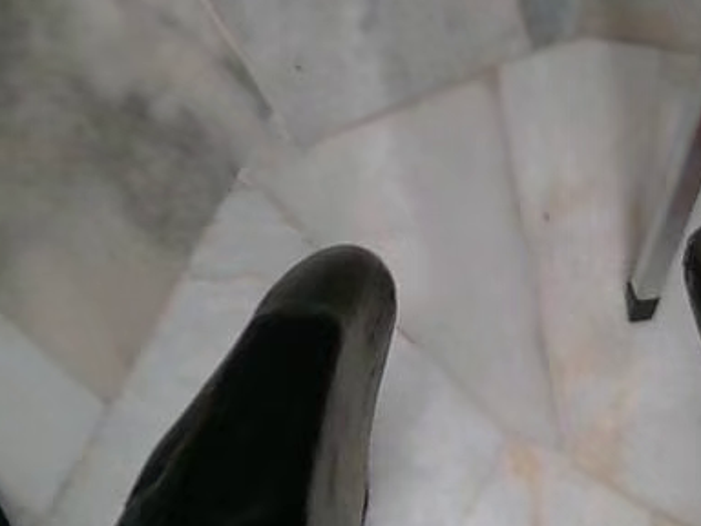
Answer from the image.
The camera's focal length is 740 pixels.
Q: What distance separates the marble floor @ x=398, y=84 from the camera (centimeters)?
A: 64.8 centimeters
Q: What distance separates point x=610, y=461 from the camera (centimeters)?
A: 61.5 centimeters
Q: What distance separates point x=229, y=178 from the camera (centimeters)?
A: 65.6 centimeters
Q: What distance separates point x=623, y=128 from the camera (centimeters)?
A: 62.8 centimeters
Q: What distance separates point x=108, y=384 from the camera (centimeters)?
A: 65.5 centimeters
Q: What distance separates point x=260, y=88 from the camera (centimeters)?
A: 65.8 centimeters
